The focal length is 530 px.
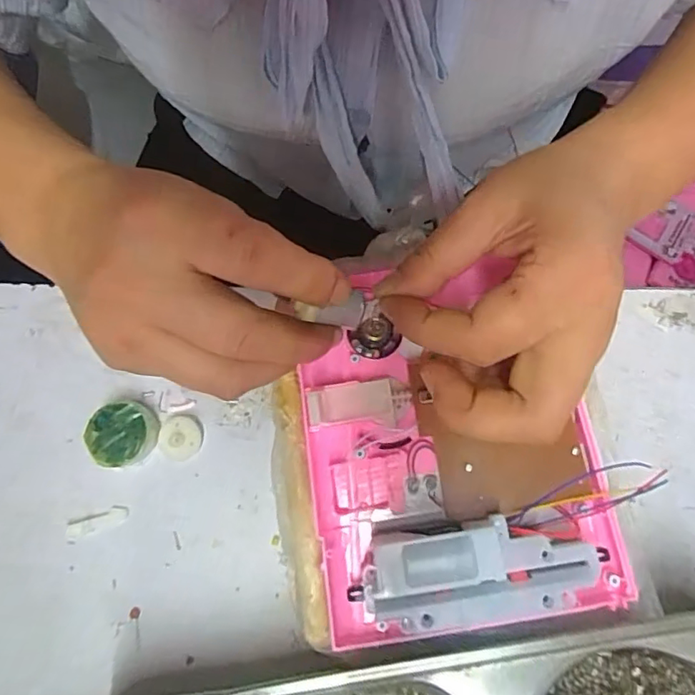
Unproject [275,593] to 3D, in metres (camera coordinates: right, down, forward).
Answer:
(-0.035, 0.119, 0.291)

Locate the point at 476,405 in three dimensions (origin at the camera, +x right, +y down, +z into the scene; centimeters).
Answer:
(4.5, 1.8, 18.8)

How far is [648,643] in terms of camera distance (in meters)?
0.238

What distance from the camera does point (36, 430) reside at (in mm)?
312

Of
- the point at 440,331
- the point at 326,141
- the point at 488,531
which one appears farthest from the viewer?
the point at 326,141

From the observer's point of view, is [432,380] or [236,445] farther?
[236,445]

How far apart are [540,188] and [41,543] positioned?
29.9 cm

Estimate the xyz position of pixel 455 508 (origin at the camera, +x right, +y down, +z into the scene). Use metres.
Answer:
(0.050, 0.071, 0.258)

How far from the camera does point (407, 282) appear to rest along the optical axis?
20.5 cm

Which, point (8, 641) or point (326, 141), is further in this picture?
point (8, 641)

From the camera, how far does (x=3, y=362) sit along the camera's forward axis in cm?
32.1

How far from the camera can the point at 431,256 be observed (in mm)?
204

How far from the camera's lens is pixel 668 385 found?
30.3 cm

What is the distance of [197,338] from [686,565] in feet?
0.881

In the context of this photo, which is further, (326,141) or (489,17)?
(326,141)

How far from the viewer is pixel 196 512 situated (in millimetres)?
298

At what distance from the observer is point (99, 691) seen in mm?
284

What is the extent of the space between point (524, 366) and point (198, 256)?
0.383ft

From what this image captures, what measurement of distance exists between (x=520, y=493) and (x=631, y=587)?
0.056 m

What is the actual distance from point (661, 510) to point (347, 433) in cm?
16.9

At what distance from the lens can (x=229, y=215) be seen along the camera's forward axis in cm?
16.5

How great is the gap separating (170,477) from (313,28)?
23.4 cm

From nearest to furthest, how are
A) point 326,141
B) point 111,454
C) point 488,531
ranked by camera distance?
1. point 488,531
2. point 326,141
3. point 111,454
